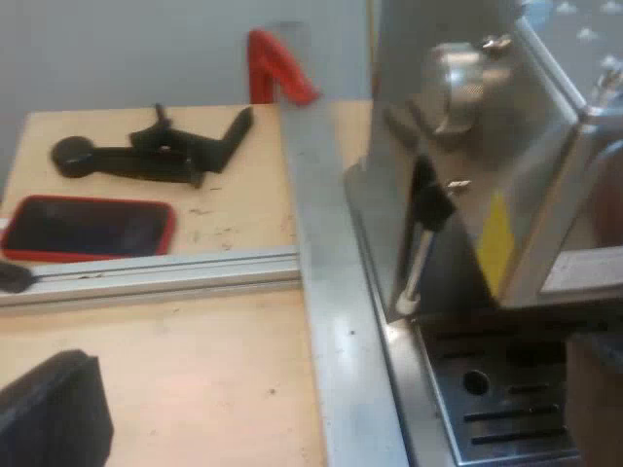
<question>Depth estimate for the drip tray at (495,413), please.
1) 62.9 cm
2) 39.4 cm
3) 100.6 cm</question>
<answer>2) 39.4 cm</answer>
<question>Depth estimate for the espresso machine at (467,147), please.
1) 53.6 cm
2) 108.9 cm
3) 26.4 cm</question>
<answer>3) 26.4 cm</answer>
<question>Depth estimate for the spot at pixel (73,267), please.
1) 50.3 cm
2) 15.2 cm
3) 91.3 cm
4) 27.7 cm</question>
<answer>1) 50.3 cm</answer>
